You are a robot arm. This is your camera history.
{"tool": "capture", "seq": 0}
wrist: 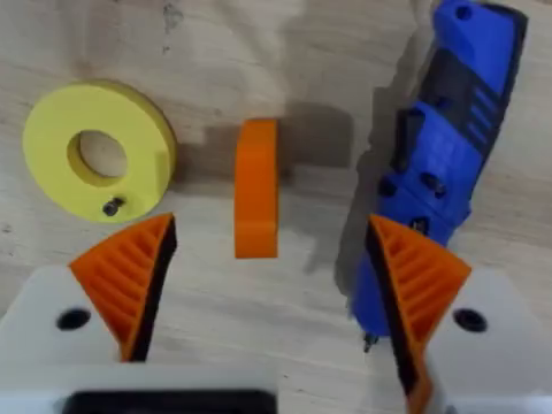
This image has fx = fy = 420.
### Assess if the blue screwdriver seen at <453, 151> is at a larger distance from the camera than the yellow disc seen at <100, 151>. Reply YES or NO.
NO

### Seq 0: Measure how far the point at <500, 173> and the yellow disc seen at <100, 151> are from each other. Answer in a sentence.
The estimated distance from the yellow disc seen at <100, 151> to the point at <500, 173> is 25.2 centimeters.

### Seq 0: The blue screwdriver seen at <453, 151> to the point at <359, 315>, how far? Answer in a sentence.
As the crow flies, the blue screwdriver seen at <453, 151> to the point at <359, 315> is 12.2 centimeters.

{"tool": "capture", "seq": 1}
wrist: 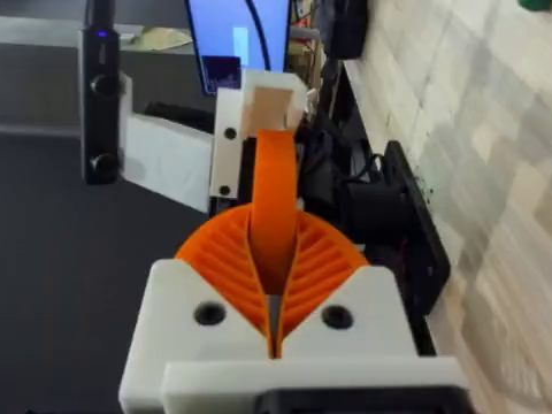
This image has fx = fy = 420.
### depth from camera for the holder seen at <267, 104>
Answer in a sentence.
Measured from the camera, the holder seen at <267, 104> is 22.8 centimeters away.

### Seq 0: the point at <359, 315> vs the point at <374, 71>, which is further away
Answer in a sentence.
Of the point at <359, 315> and the point at <374, 71>, the one sitting further away is the point at <359, 315>.

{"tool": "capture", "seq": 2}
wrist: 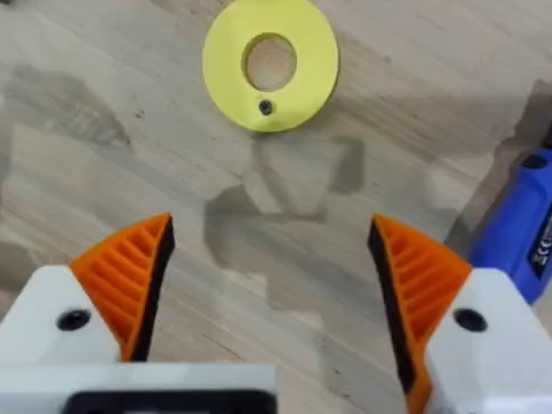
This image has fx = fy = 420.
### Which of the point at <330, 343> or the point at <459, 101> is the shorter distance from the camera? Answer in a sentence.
Of the point at <459, 101> and the point at <330, 343>, the one nearer the lens is the point at <459, 101>.

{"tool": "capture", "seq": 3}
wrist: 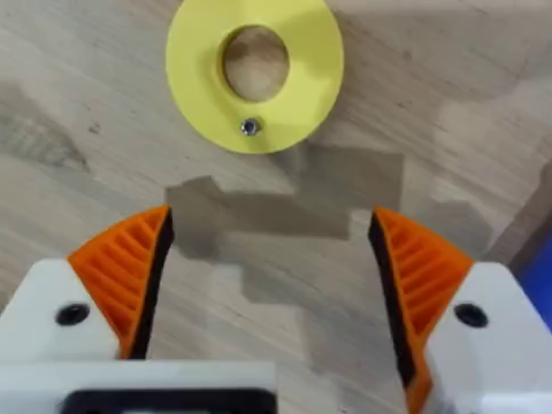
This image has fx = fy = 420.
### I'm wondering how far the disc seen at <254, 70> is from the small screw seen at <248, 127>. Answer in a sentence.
The disc seen at <254, 70> lies at a distance from the small screw seen at <248, 127> of about 3.2 centimeters.

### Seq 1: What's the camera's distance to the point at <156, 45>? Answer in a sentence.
The point at <156, 45> has a depth from the camera of 277.4 centimeters.

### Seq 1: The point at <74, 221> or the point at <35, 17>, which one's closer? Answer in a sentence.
Between the point at <35, 17> and the point at <74, 221>, the one closer to the camera is the point at <74, 221>.

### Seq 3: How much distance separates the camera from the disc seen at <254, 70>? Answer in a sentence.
The estimated depth of the disc seen at <254, 70> from the camera is 22.2 centimeters.

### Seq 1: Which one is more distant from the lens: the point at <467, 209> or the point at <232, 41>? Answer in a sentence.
As for the point at <467, 209> and the point at <232, 41>, the farther away is the point at <232, 41>.

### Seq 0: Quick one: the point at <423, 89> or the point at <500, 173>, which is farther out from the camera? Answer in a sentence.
Between the point at <500, 173> and the point at <423, 89>, the object deeper in the scene is the point at <500, 173>.

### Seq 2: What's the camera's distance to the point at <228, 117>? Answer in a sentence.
The camera's distance to the point at <228, 117> comes out to 29.6 centimeters.

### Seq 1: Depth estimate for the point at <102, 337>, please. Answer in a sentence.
The camera is separated from the point at <102, 337> by 200.2 centimeters.

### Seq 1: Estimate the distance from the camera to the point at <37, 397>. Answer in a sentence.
Relative to the camera, the point at <37, 397> sits at a depth of 178.6 centimeters.

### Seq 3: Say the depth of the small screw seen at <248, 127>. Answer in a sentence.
The camera sees the small screw seen at <248, 127> at a depth of 21.5 centimeters.

